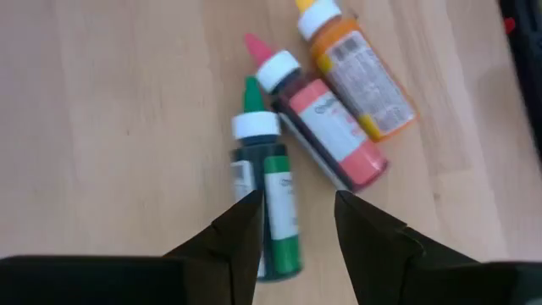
Centring the orange bottle located at [373, 97] horizontally in the photo means moving it to the left.
In the image, the sideways direction away from the red bottle located at [317, 118] for the gripper is left.
